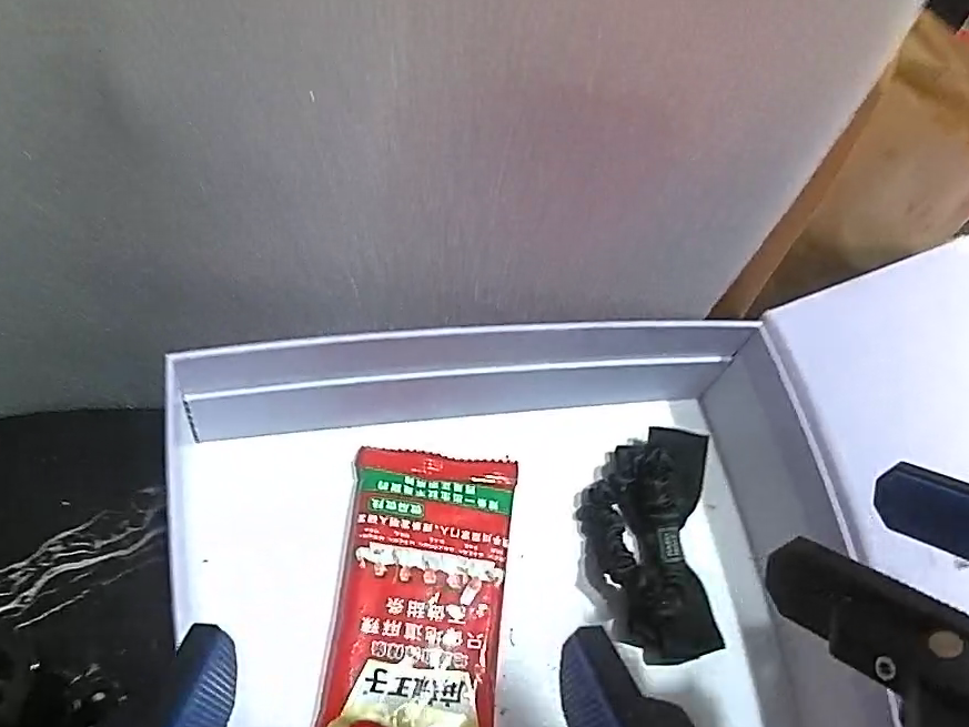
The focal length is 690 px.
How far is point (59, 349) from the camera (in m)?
0.230
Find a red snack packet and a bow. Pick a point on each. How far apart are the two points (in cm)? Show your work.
Red snack packet: at (414, 643), depth ≈ 23.3 cm
Bow: at (653, 554), depth ≈ 24.0 cm
Difference in the image plane ≈ 9.2 cm
Depth difference = 24.0 - 23.3 = 0.7 cm
Total distance = √(difference in the image plane² + depth difference²) = √(9.2² + 0.7²) = 9.2 cm
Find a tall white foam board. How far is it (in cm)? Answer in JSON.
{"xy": [240, 66], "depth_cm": 15.0}
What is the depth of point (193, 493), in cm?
24.7
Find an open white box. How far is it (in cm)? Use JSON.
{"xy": [462, 339], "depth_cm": 23.7}
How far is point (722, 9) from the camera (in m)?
0.141
